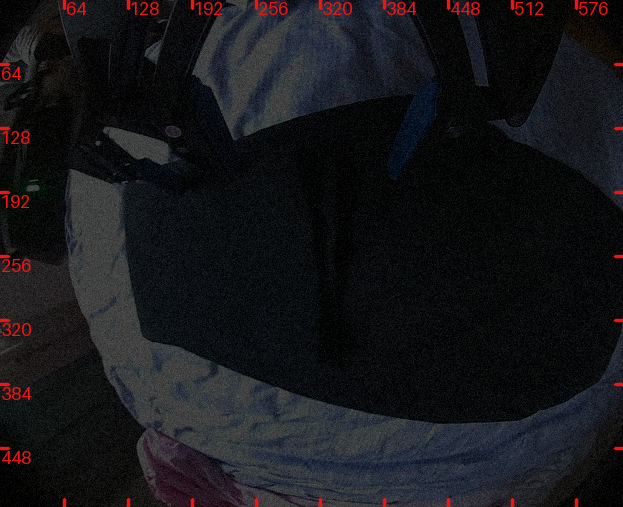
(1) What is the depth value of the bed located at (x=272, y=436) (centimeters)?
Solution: 24.8
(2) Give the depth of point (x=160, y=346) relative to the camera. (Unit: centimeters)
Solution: 26.8
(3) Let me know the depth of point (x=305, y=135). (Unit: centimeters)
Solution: 16.2
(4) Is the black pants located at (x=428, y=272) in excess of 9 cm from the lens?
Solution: yes
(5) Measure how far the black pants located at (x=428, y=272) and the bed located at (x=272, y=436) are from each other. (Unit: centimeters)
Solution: 29.8
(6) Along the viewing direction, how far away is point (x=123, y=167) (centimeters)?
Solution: 13.0
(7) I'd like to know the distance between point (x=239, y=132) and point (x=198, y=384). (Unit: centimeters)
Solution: 31.7
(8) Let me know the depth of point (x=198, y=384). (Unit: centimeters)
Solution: 26.2
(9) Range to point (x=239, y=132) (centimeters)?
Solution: 19.3
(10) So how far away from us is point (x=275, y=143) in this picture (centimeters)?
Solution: 17.1
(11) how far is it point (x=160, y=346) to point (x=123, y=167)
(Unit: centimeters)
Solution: 26.0
